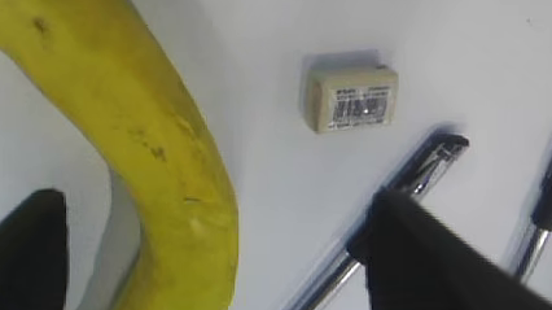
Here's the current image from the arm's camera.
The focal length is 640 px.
Moving forward 6 cm, would the gripper's fingertips go farther than the small eraser? -> Nope
Determine whether the gripper fingers lie to the left or right of the small eraser in image coordinates. -> Left
